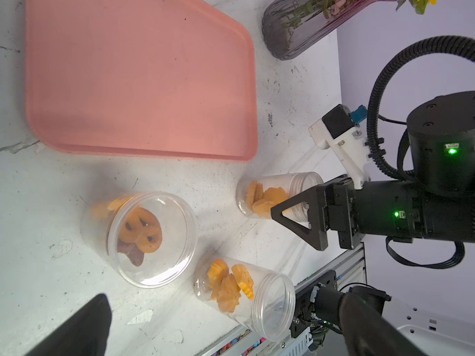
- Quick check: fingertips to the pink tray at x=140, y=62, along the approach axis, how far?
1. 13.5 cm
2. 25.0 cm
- 2
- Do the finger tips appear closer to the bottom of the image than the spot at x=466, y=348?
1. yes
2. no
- 2
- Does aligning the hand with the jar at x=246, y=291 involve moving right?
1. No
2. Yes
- 2
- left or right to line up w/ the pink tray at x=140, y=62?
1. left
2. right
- 1
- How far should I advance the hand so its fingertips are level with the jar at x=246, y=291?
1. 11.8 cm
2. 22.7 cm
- 1
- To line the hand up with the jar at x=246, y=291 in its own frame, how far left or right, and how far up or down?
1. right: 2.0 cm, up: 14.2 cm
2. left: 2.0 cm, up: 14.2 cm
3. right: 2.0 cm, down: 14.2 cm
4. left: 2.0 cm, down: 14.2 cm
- 3
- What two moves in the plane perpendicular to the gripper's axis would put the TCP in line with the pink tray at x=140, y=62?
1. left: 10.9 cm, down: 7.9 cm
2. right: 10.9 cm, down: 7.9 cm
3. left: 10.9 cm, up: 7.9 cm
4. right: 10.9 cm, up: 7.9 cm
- 3
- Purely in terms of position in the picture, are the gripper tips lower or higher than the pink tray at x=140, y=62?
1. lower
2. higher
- 1
